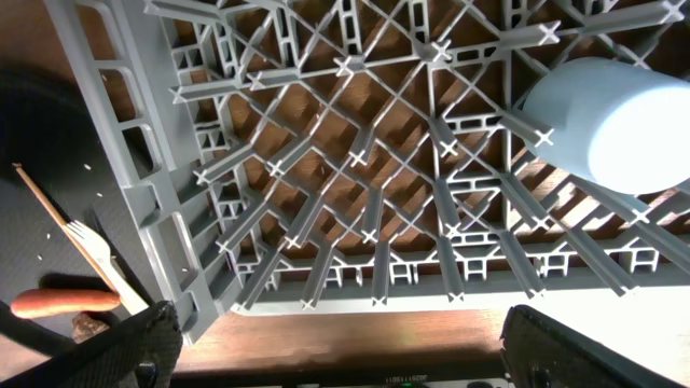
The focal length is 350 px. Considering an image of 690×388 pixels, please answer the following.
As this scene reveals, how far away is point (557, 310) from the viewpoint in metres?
0.33

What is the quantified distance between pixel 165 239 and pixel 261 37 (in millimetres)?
173

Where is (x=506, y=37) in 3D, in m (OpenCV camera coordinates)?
(0.111, -0.106, 0.235)

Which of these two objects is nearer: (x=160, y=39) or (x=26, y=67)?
(x=160, y=39)

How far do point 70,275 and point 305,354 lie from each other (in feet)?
0.97

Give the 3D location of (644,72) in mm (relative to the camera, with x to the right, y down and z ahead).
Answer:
(162, -64, 185)

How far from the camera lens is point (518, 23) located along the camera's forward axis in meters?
0.24

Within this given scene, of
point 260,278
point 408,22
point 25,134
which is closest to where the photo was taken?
point 408,22

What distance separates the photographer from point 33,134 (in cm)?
35.0

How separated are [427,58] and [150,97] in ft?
0.68

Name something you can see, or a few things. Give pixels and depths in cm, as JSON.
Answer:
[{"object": "pale blue cup", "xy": [609, 119], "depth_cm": 17.3}]

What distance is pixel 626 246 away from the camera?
288mm

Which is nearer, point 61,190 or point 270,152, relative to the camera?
point 270,152

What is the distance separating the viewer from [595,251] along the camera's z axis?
25.8 centimetres

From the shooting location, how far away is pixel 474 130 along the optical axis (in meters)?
0.27

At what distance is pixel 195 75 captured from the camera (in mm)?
292

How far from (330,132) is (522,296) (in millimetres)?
221

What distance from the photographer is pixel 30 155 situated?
14.18 inches
